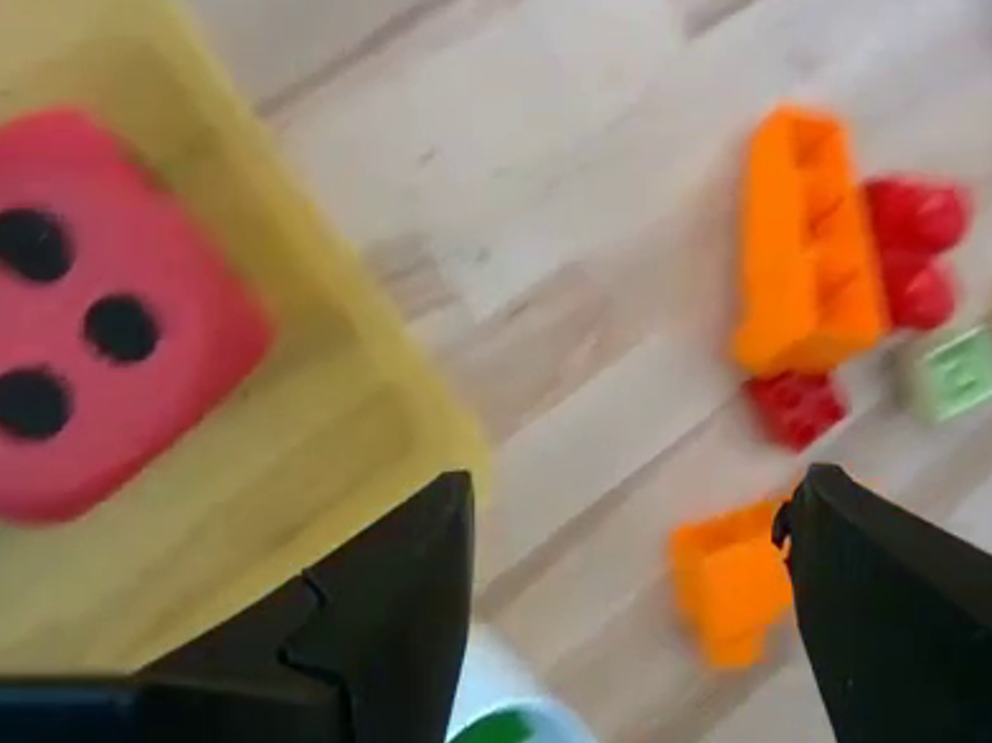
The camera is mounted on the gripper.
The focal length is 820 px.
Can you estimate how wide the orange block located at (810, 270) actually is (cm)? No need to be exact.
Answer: 5 centimeters
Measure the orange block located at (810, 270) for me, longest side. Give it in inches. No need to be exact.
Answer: 4 inches
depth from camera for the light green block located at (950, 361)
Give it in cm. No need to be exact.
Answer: 35 centimeters
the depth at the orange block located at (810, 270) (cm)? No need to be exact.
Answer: 29 centimeters
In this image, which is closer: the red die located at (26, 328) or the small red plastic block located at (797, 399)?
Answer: the red die
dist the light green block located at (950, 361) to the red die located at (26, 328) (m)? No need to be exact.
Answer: 0.33 meters
